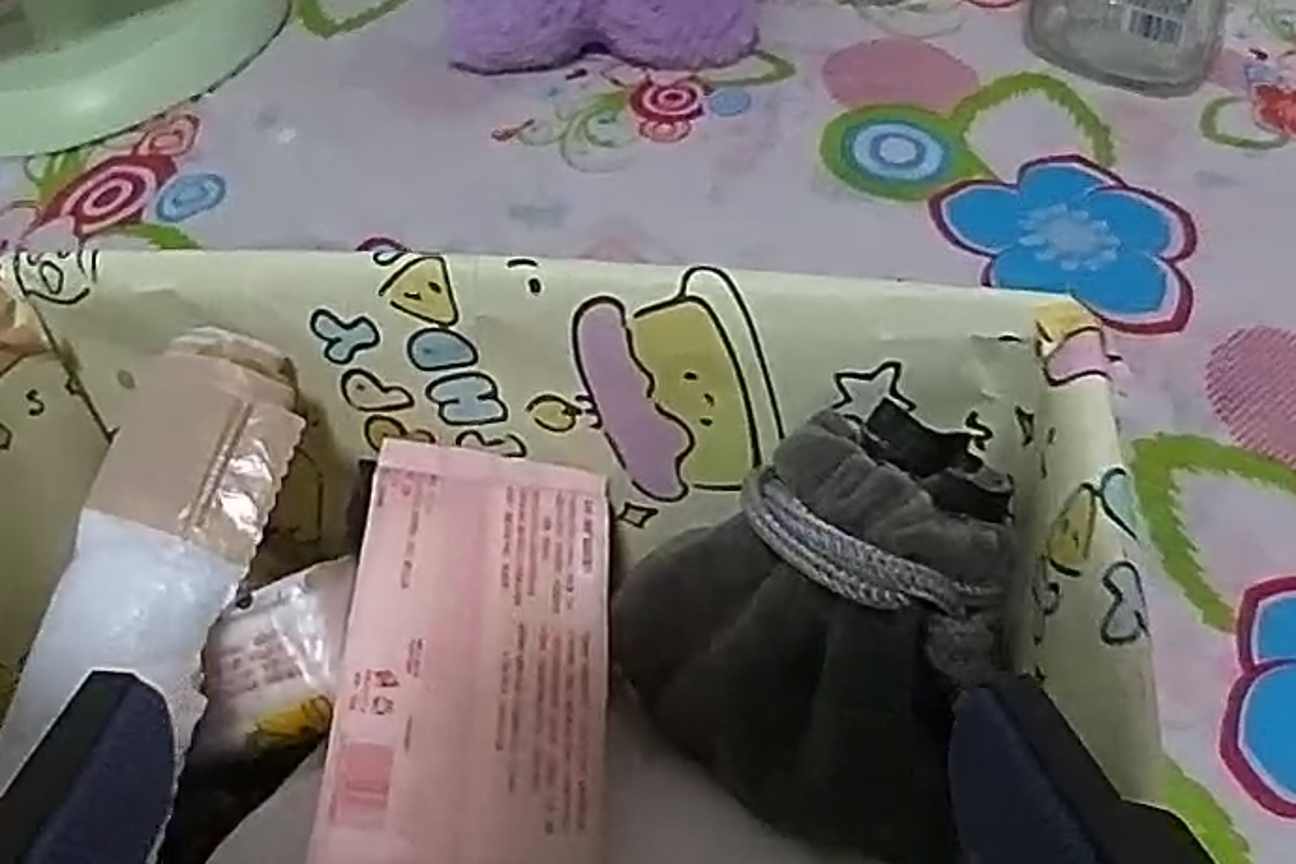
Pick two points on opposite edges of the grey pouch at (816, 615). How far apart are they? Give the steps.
True span ≈ 6.3 cm
Endpoints: (762, 822), (872, 403)
Span in pixels = √((872 − 762)² + (822 − 403)²) = 433 px
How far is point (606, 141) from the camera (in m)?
0.38
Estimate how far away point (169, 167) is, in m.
0.40
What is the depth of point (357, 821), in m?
0.14
